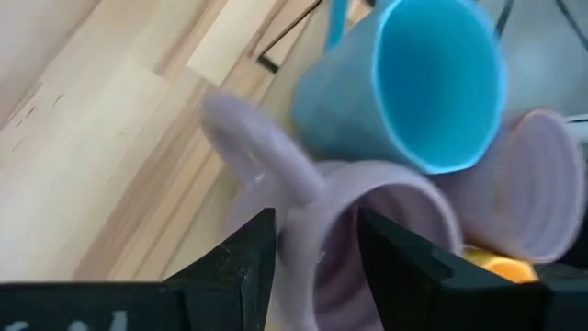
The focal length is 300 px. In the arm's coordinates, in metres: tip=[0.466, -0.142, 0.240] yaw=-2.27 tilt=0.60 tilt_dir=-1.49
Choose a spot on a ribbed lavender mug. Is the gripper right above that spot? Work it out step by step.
Ribbed lavender mug: at (515, 196)
Spot straight below the gripper: (203, 192)
Gap right in the picture ≈ 0.136 m
Gap up in the picture ≈ 0.005 m
Picture right, in the arm's axes = (cos(yaw), sin(yaw)) = (cos(-2.27), sin(-2.27)) = (-0.644, -0.765)
Picture up, in the arm's axes = (-sin(yaw), cos(yaw)) = (0.765, -0.644)
Move = gap right × picture right + gap up × picture up = 0.136 × (-0.644, -0.765) + 0.005 × (0.765, -0.644) = (-0.084, -0.107) m
Goal = tip + move = (0.466, -0.142) + (-0.084, -0.107) = (0.382, -0.249) m
Distance to move = √((-0.084)² + (-0.107)²) = 0.136 m
Lined up (within 0.02 m)? 0.136 ≥ 0.02, so no
